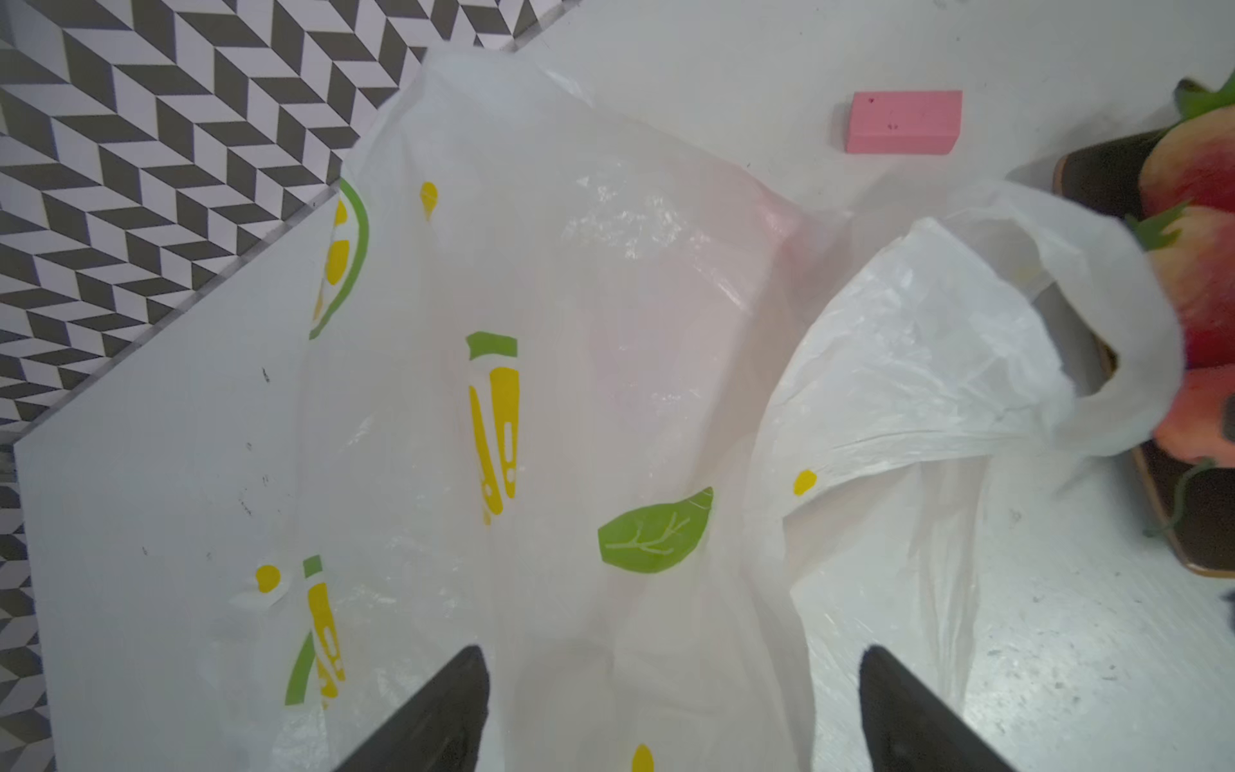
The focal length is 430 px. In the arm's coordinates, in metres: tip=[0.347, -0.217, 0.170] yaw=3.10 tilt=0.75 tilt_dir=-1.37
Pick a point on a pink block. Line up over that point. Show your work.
Pink block: pixel (902, 123)
Spot straight below the gripper: (704, 580)
Error right in the image: about 0.131 m
Error up in the image: about 0.250 m
Image right, in the arm's axes = (cos(yaw), sin(yaw)) = (cos(3.10), sin(3.10)) = (-0.999, 0.042)
Image up, in the arm's axes = (-sin(yaw), cos(yaw)) = (-0.042, -0.999)
Move = error right * image right + error up * image up = 0.131 * (-0.999, 0.042) + 0.250 * (-0.042, -0.999) = (-0.141, -0.244) m
New position = tip + move = (0.347, -0.217) + (-0.141, -0.244) = (0.206, -0.461) m
Distance to move = sqrt((-0.141)^2 + (-0.244)^2) = 0.282 m
Lined up before the move (within 0.02 m)? 0.282 >= 0.02, so no
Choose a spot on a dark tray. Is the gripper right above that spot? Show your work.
Dark tray: pixel (1095, 175)
Spot straight below the gripper: (704, 580)
Error right in the image: about 0.219 m
Error up in the image: about 0.198 m
Image right, in the arm's axes = (cos(yaw), sin(yaw)) = (cos(3.10), sin(3.10)) = (-0.999, 0.042)
Image up, in the arm's axes = (-sin(yaw), cos(yaw)) = (-0.042, -0.999)
Move = error right * image right + error up * image up = 0.219 * (-0.999, 0.042) + 0.198 * (-0.042, -0.999) = (-0.227, -0.189) m
New position = tip + move = (0.347, -0.217) + (-0.227, -0.189) = (0.120, -0.406) m
Distance to move = sqrt((-0.227)^2 + (-0.189)^2) = 0.295 m
Lined up (within 0.02 m)? 0.295 >= 0.02, so no
